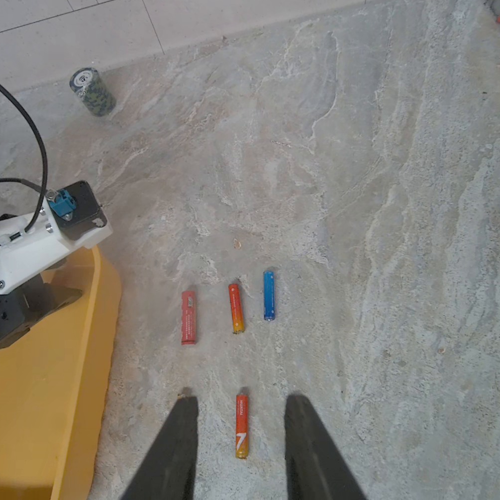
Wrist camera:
Does the orange-red battery at (240, 397) lie closer than 12 cm to the tips of the claw? Answer: no
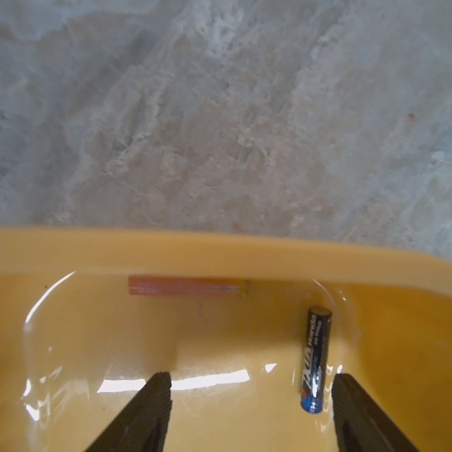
Does the shallow yellow plastic storage box at (34, 345) lie closer than 17 cm to the tips of the claw? Answer: yes
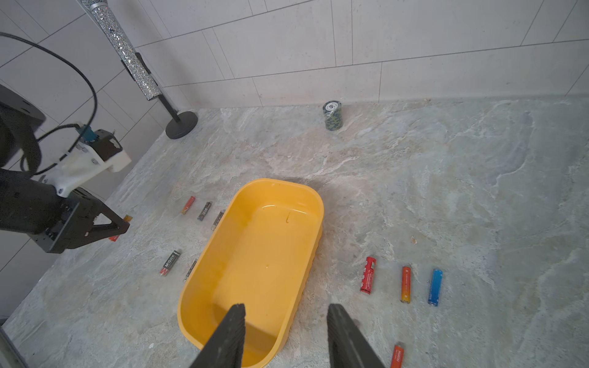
Does the orange-red battery at (371, 262) lie closer than 10 cm to the tips of the claw? Answer: no
